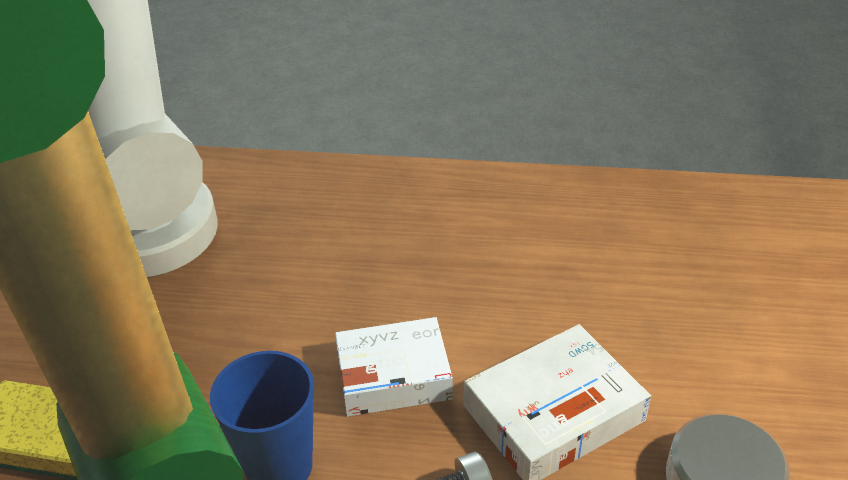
Q1. Which object, the box at pixel <555, 403> or the point at <116, 261>, has more distance to the camera?
A1. the box at pixel <555, 403>

Q2. The point at <423, 294> to the cup at pixel <265, 404>, how far?
A2. approximately 20.7 cm

Q3. Which of the point at <247, 67> and the cup at pixel <265, 404> is at the front, depth-wise?
A3. the cup at pixel <265, 404>

